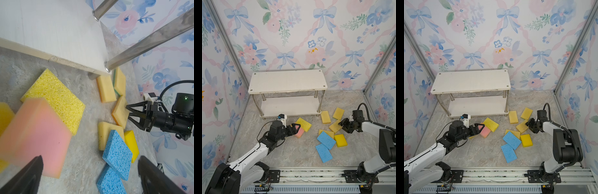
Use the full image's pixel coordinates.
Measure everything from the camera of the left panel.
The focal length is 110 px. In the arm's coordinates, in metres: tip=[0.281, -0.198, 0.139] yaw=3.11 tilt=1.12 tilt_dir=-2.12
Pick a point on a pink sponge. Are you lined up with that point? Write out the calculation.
Pink sponge: pixel (33, 134)
Where the gripper would land if it went straight down: (46, 159)
Offset right in the image ≈ -0.029 m
Offset up in the image ≈ 0.025 m
Image right, in the arm's axes = (cos(yaw), sin(yaw)) = (cos(3.11), sin(3.11)) = (-1.000, 0.032)
Image up, in the arm's axes = (-sin(yaw), cos(yaw)) = (-0.032, -1.000)
Move = offset right × image right + offset up × image up = -0.029 × (-1.000, 0.032) + 0.025 × (-0.032, -1.000) = (0.028, -0.026) m
New position = tip + move = (0.281, -0.198) + (0.028, -0.026) = (0.309, -0.224) m
Distance to move = √(0.028² + (-0.026)²) = 0.038 m
Lined up (within 0.02 m)? 0.038 ≥ 0.02, so no
